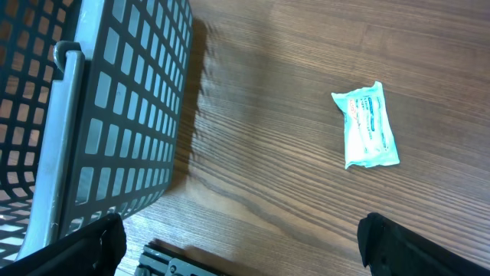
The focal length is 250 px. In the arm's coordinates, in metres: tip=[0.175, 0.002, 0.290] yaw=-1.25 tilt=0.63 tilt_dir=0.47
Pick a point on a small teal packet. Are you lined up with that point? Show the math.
Small teal packet: at (366, 126)
Spot straight below the gripper: (265, 191)
Gap right in the image ~ 0.147 m
Gap up in the image ~ 0.094 m
Image right, in the arm's axes = (cos(yaw), sin(yaw)) = (cos(-1.25), sin(-1.25)) = (0.315, -0.949)
Image up, in the arm's axes = (-sin(yaw), cos(yaw)) = (0.949, 0.315)
Move = gap right * image right + gap up * image up = 0.147 * (0.315, -0.949) + 0.094 * (0.949, 0.315) = (0.136, -0.110) m
Goal = tip + move = (0.175, 0.002) + (0.136, -0.110) = (0.311, -0.108) m
Length of the move = sqrt(0.136**2 + (-0.110)**2) = 0.175 m
Lined up (within 0.02 m)? 0.175 >= 0.02, so no
